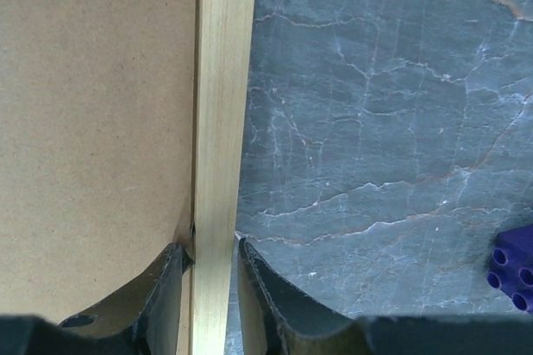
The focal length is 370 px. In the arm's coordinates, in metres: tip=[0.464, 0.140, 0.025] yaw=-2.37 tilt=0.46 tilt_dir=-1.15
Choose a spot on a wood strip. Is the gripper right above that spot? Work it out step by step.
Wood strip: pixel (224, 28)
Where the gripper would land: (207, 243)
Offset right in the picture ≈ 0.005 m
Offset up in the picture ≈ 0.080 m
Picture right, in the arm's axes = (cos(yaw), sin(yaw)) = (cos(-2.37), sin(-2.37)) = (-0.717, -0.697)
Picture up, in the arm's axes = (-sin(yaw), cos(yaw)) = (0.697, -0.717)
Move = offset right * picture right + offset up * picture up = 0.005 * (-0.717, -0.697) + 0.080 * (0.697, -0.717) = (0.052, -0.061) m
New position = tip + move = (0.464, 0.140) + (0.052, -0.061) = (0.516, 0.079) m
Length of the move = sqrt(0.052^2 + (-0.061)^2) = 0.080 m
Lined up (within 0.02 m)? 0.080 >= 0.02, so no
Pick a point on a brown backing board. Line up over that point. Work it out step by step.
Brown backing board: pixel (21, 98)
Where the gripper would land: (207, 243)
Offset right in the picture ≈ -0.061 m
Offset up in the picture ≈ 0.059 m
Picture right, in the arm's axes = (cos(yaw), sin(yaw)) = (cos(-2.37), sin(-2.37)) = (-0.717, -0.697)
Picture up, in the arm's axes = (-sin(yaw), cos(yaw)) = (0.697, -0.717)
Move = offset right * picture right + offset up * picture up = -0.061 * (-0.717, -0.697) + 0.059 * (0.697, -0.717) = (0.085, 0.000) m
New position = tip + move = (0.464, 0.140) + (0.085, 0.000) = (0.549, 0.140) m
Length of the move = sqrt(0.085^2 + 0.000^2) = 0.085 m
Already lined up (within 0.02 m)? 0.085 >= 0.02, so no
